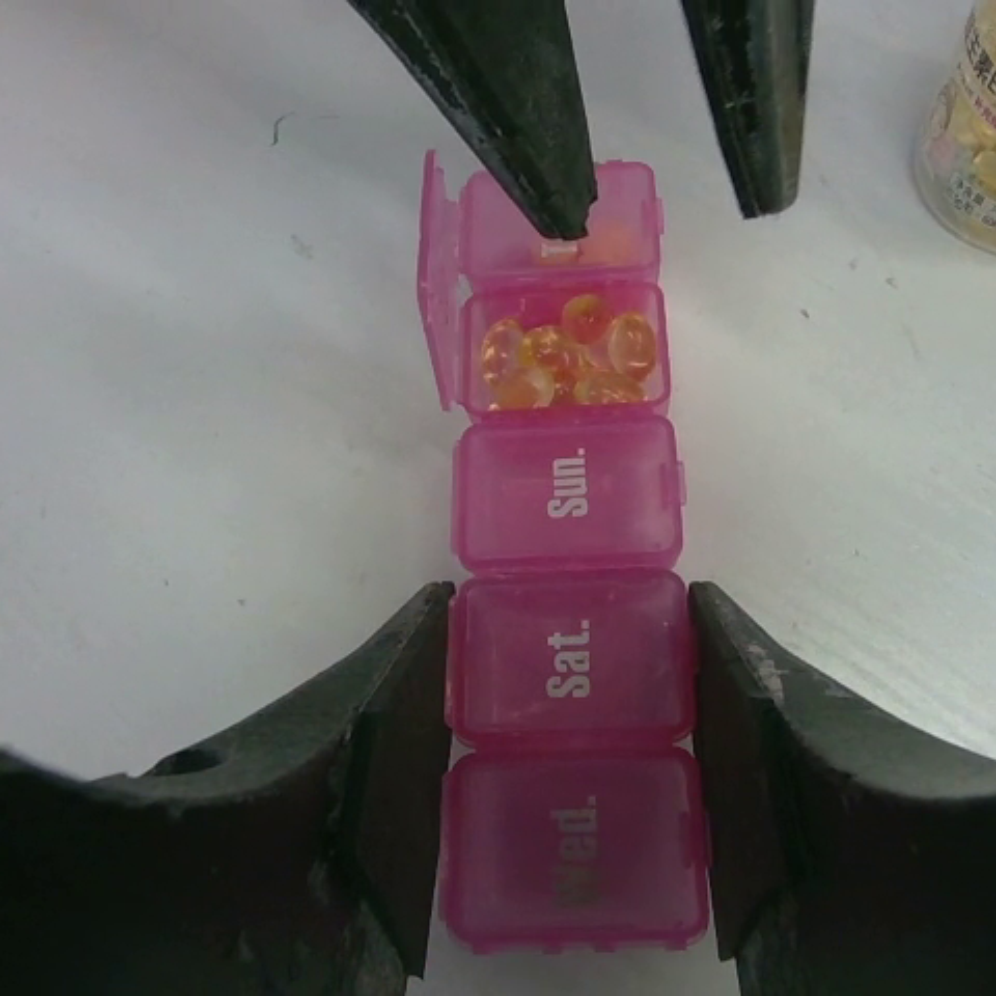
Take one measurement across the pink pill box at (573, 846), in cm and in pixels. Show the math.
Physical span ≈ 2.7 cm
Edges: (572, 755), (575, 945)
Span in pixels = sqrt((575 - 572)^2 + (945 - 755)^2) = 190 px
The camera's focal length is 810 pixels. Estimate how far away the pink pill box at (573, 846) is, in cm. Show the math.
Distance from the camera = focal length * physical span / span in pixels = 810 * 2.7 / 190 = 11.5 cm
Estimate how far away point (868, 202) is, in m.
0.18
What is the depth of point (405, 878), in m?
0.10
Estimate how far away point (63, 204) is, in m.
0.20
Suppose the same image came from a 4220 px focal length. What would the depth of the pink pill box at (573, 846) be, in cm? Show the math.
Distance from the camera = focal length * physical span / span in pixels = 4220 * 2.7 / 190 = 60.0 cm
